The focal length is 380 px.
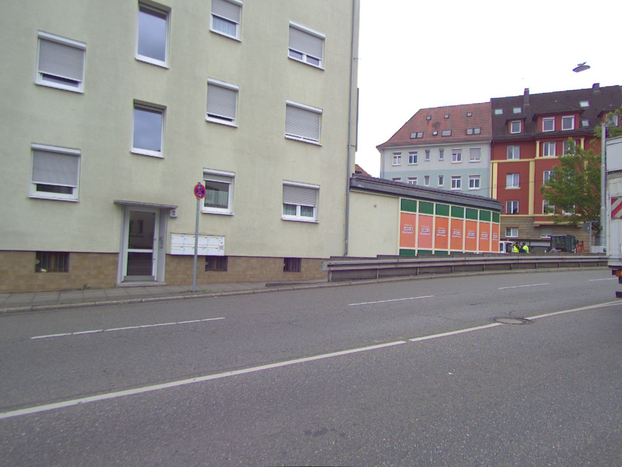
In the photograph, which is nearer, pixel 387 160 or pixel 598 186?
pixel 598 186

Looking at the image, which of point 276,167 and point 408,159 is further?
point 408,159

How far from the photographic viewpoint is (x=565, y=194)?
26076 millimetres

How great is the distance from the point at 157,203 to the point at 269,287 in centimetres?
418

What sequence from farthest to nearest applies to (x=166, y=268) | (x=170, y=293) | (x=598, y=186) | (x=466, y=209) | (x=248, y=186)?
(x=466, y=209) → (x=248, y=186) → (x=166, y=268) → (x=170, y=293) → (x=598, y=186)

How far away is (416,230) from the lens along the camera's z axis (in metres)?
18.0

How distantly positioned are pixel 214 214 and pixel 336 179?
17.2ft

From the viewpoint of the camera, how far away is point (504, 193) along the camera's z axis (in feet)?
156

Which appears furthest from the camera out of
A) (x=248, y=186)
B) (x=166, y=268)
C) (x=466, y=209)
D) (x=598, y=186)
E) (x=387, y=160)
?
(x=387, y=160)

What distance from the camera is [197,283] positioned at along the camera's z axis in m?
11.8

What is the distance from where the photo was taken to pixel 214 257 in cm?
1413

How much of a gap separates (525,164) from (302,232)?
4270 centimetres

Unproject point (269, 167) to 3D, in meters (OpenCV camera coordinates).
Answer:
(-1.51, -2.29, 13.83)

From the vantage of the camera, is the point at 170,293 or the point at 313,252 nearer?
the point at 170,293

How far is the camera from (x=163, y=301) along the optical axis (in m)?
9.02

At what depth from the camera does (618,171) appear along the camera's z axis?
738 cm

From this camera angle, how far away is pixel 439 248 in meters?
18.8

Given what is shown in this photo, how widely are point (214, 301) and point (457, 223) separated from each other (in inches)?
571

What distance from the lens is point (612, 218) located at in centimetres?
743

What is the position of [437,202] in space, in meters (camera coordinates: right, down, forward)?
(6.24, -1.46, 18.81)

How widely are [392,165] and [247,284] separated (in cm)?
4443

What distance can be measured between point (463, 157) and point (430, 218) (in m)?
35.1

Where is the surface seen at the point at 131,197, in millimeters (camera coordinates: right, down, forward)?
(-5322, -1015, 11387)
